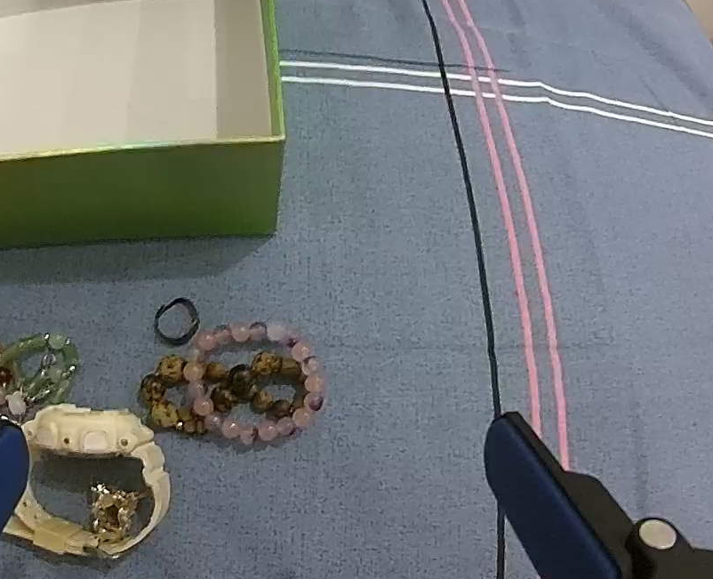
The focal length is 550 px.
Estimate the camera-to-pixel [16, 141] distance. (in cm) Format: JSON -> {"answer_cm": 25.5}
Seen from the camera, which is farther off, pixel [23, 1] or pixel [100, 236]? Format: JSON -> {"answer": "pixel [23, 1]"}
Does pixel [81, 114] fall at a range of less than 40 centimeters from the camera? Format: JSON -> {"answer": true}
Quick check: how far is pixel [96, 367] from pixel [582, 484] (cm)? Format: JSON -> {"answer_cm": 20.4}
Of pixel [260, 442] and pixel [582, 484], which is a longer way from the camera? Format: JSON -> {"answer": "pixel [260, 442]"}
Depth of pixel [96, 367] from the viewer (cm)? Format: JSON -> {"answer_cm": 22.0}
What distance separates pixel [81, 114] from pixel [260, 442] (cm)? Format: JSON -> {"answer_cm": 20.6}
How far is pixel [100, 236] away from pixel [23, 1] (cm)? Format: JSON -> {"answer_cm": 21.4}
